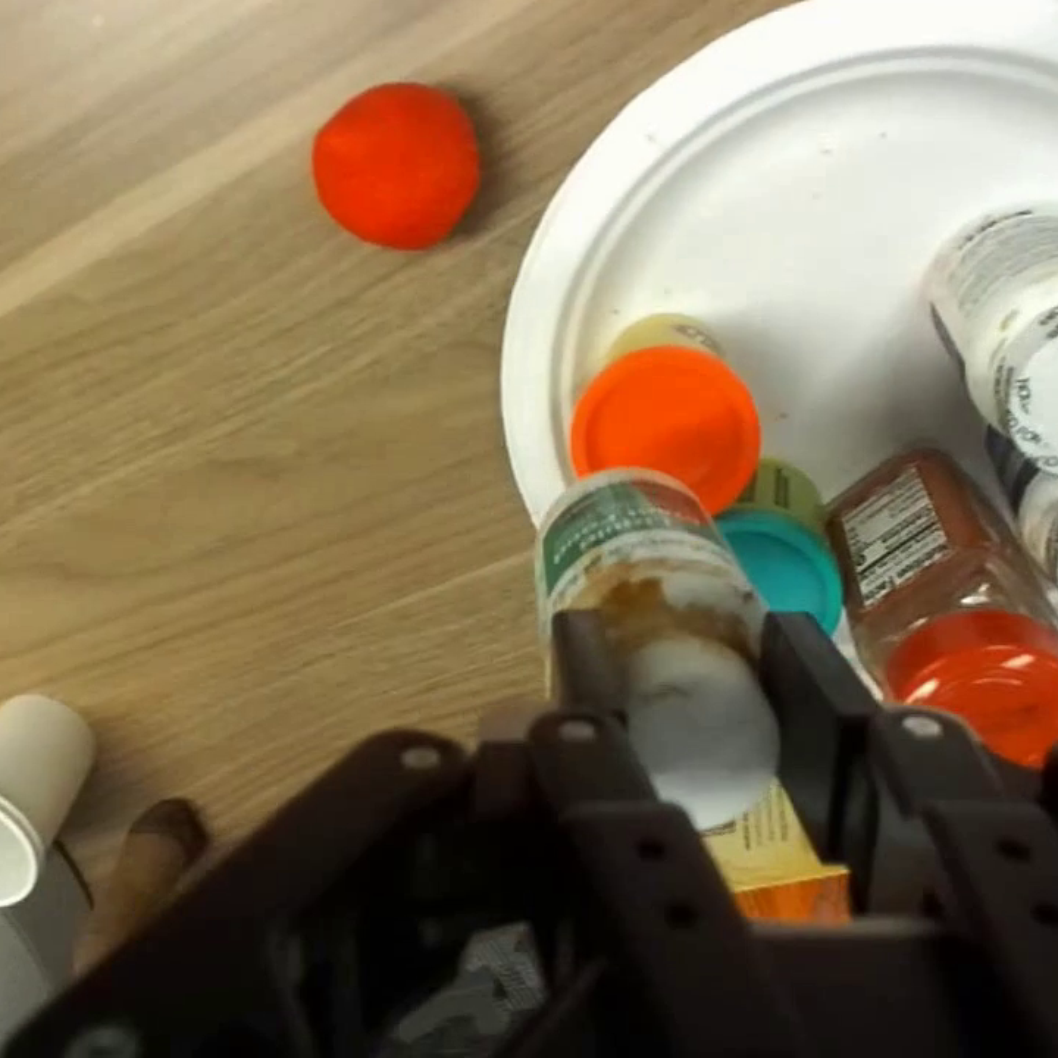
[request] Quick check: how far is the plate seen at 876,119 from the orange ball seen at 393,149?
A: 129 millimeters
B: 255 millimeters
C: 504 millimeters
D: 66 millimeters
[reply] A
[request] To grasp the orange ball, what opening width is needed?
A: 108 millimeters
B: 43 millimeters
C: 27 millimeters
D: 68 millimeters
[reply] B
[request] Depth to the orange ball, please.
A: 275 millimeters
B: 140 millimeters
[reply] A
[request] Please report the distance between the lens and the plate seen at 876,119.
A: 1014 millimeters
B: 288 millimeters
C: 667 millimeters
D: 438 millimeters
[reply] B
